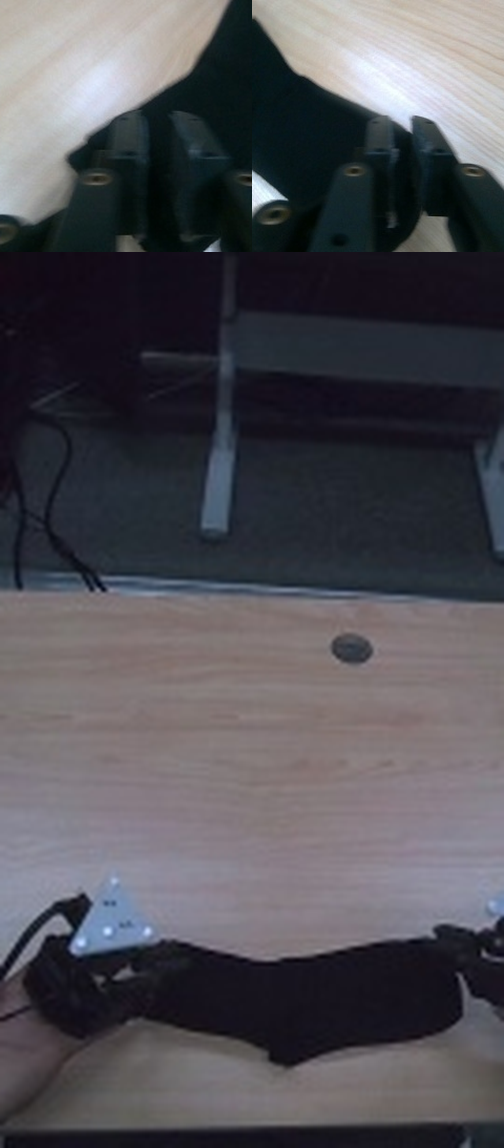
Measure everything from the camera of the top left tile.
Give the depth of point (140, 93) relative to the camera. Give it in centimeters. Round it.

16cm

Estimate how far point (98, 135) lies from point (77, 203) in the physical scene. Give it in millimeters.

77mm

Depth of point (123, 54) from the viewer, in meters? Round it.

0.18m

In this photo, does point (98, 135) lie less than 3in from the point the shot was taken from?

Nope

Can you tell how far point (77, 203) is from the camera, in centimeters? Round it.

6cm

